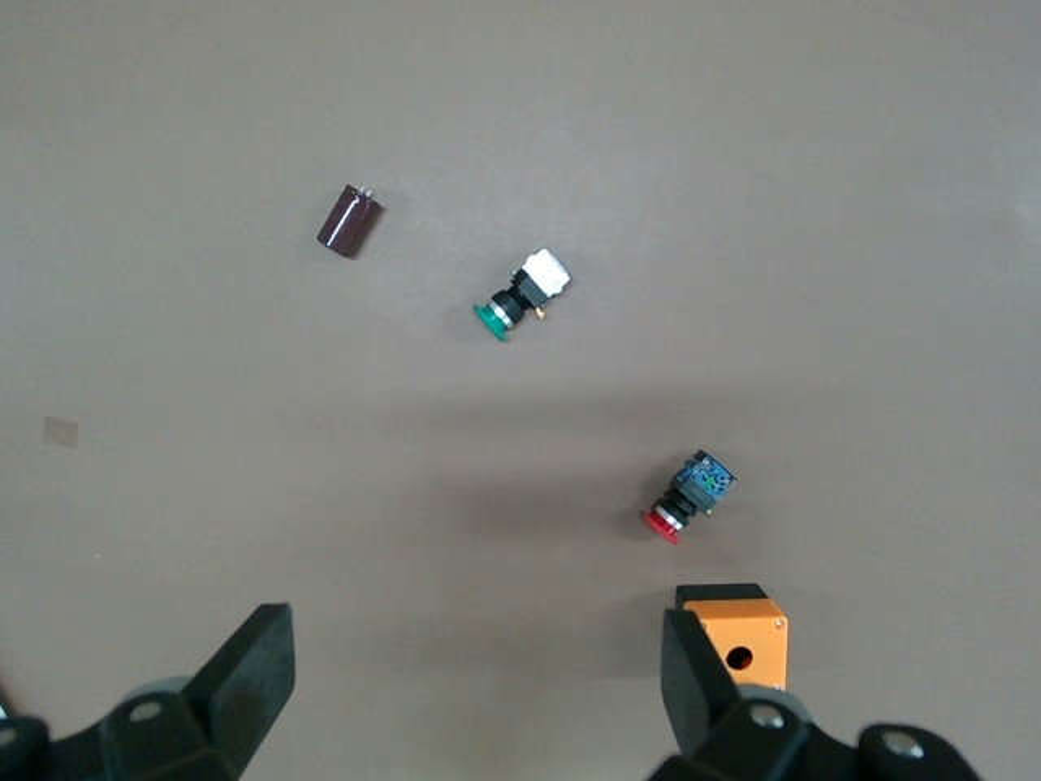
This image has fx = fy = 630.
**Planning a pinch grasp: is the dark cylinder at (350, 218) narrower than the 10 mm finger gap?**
No.

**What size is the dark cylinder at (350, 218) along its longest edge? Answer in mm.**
About 53 mm.

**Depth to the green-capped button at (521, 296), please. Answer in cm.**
About 50.5 cm.

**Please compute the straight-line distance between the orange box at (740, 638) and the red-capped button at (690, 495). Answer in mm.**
About 121 mm.

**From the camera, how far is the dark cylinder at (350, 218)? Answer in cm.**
About 49.7 cm.

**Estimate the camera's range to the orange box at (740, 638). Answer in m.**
About 0.508 m.

